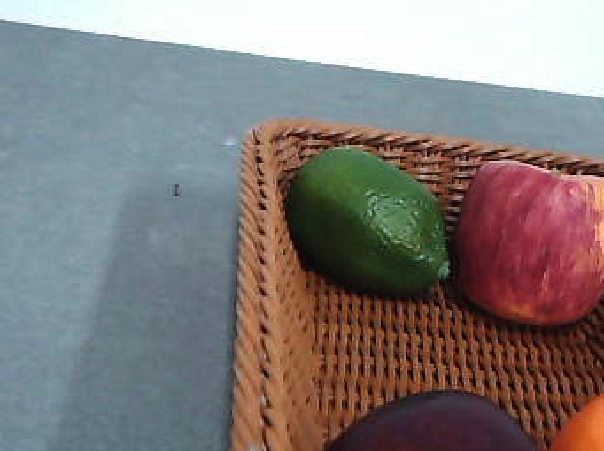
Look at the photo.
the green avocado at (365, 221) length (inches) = 3
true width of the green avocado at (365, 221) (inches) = 2
